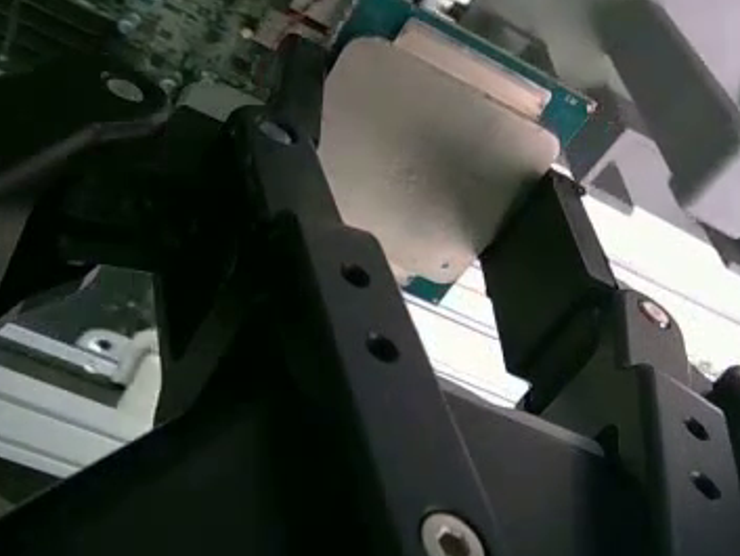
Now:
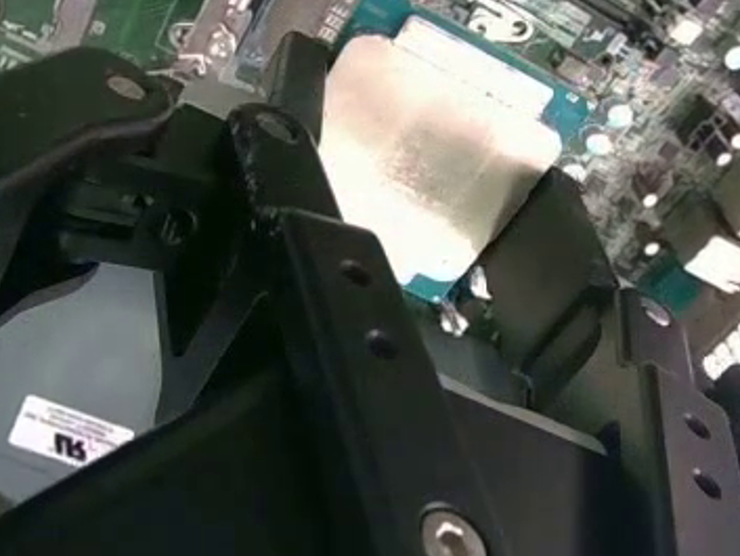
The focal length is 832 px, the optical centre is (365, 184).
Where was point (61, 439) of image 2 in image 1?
out of view
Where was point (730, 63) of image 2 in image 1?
out of view
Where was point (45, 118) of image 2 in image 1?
on the gripper
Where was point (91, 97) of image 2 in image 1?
on the gripper
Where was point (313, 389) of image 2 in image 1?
on the gripper
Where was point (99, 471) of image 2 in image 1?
on the gripper
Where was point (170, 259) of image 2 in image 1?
on the gripper
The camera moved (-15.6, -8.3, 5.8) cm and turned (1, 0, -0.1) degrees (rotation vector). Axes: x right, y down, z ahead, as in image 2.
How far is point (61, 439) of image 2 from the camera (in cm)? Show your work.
In image 1: out of view, so can't triangulate
Depth by eye: about 21.3 cm
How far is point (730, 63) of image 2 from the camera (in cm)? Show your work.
In image 1: out of view, so can't triangulate
Depth by eye: about 26.8 cm
